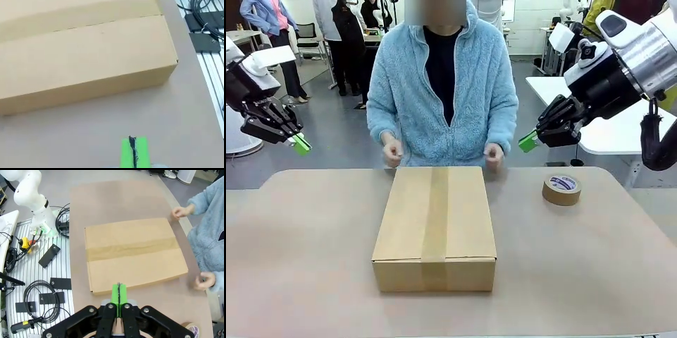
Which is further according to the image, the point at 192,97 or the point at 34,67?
the point at 192,97

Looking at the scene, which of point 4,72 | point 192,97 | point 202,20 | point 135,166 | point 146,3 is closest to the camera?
point 135,166

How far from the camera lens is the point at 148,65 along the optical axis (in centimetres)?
37.4

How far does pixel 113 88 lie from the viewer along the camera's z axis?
42.5cm

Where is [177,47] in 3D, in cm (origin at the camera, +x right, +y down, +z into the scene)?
(14.6, -8.1, 50.1)

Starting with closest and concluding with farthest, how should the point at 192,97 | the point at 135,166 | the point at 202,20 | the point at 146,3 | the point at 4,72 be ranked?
the point at 135,166, the point at 4,72, the point at 146,3, the point at 192,97, the point at 202,20

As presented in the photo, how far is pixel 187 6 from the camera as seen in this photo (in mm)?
725

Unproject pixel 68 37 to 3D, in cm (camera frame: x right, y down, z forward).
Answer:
(-7.4, -8.0, 38.9)

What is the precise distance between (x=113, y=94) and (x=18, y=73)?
0.622ft

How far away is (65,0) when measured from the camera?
416 millimetres

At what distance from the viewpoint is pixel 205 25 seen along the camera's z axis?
668 millimetres

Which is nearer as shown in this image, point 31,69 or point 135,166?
point 135,166

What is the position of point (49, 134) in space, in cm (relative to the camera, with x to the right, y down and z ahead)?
(-12.3, 9.8, 43.5)

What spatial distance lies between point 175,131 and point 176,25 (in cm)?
24.8

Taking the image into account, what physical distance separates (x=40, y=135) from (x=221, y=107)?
1.605 ft

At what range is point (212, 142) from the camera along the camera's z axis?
17.03 inches

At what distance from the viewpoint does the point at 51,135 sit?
0.435 meters

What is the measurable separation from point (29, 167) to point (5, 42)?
0.241 m

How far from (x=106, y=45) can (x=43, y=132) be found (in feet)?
0.681

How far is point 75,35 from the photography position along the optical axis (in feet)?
1.284

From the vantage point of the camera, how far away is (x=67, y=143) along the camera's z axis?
430mm

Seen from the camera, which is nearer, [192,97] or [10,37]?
[10,37]

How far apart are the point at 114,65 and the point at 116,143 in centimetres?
15.5
